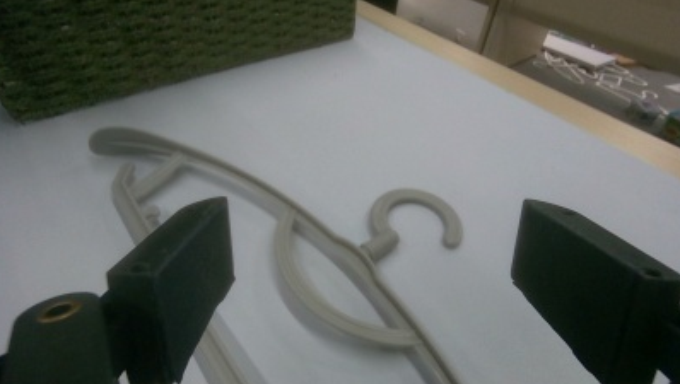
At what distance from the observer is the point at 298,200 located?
27.4 centimetres

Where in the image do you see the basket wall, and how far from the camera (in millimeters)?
(166, 38), 351 millimeters

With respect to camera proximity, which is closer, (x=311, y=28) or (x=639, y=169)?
(x=639, y=169)

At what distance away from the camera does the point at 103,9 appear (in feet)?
1.011

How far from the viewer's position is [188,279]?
0.075m

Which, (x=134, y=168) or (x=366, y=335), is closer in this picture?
(x=366, y=335)

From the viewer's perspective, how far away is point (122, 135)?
29.0cm

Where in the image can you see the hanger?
(320,243)

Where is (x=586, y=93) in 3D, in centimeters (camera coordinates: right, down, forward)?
(121.8, -48.9, 182.0)

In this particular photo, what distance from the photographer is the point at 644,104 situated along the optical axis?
67.40 inches

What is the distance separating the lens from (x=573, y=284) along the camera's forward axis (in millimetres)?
80

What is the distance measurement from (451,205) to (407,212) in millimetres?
36

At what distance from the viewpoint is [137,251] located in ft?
0.232

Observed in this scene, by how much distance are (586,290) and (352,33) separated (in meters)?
0.469

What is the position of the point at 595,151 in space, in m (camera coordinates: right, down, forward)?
(0.237, -0.038, 0.343)

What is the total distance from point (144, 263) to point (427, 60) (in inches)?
17.67

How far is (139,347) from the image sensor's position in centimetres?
6.7

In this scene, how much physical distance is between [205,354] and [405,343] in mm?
104
